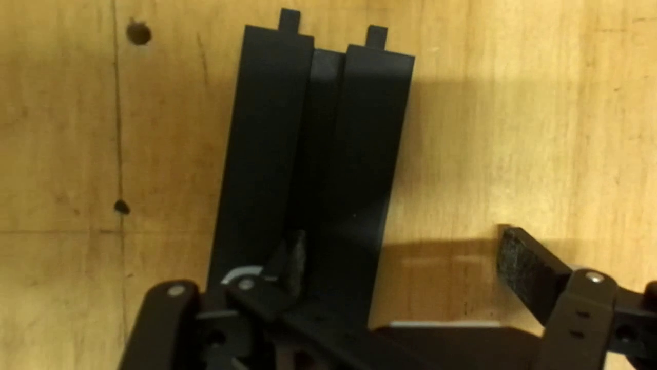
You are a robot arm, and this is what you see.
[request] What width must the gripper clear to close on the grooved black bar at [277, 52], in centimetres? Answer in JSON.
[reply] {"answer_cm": 2.6}
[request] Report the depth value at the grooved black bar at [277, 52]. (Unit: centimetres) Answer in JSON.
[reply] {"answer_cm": 14.9}
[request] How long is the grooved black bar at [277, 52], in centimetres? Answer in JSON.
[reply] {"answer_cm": 9.4}
